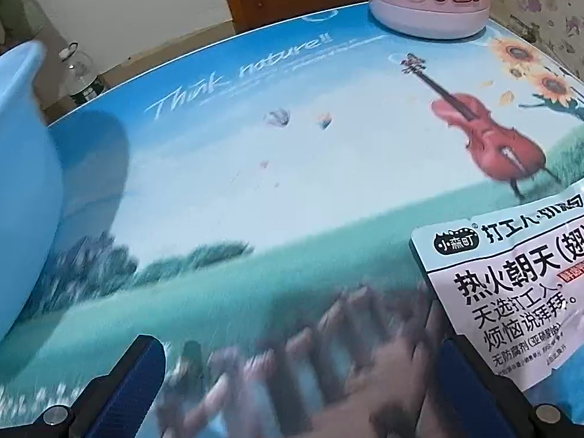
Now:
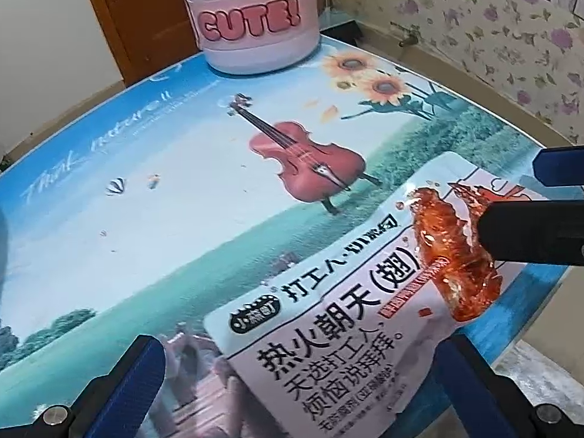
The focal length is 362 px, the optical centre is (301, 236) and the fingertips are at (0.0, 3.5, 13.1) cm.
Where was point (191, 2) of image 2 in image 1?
out of view
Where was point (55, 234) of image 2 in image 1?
[192, 156]
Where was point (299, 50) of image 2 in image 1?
[471, 26]
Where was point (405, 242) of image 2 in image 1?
out of view
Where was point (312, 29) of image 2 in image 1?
[487, 8]
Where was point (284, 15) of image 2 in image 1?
out of view
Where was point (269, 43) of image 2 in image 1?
[448, 11]
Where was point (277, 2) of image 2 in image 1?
out of view
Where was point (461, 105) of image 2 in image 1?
out of view
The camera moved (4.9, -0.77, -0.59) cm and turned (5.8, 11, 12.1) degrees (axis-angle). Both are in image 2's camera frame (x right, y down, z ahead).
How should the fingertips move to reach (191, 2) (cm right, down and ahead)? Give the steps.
Match in image 1: out of view, so can't triangulate
Depth by eye: about 20.4 cm
Right of the camera: about -7.6 cm
Down from the camera: about -16.2 cm
From the fingertips = (right, down, depth) - fingertips = (-7.6, -16.2, 20.4) - (0.0, 3.5, 13.1) = (-7.6, -19.7, 7.3) cm
Between the fingers? no
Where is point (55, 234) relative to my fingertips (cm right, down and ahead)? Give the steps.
Match in image 1: (192, 156)
Lens distortion: too large to triangulate
Depth by eye: about 17.9 cm
Right of the camera: about -14.6 cm
Down from the camera: about -0.1 cm
From the fingertips = (right, down, depth) - fingertips = (-14.6, -0.1, 17.9) - (0.0, 3.5, 13.1) = (-14.6, -3.6, 4.8) cm
Between the fingers? no
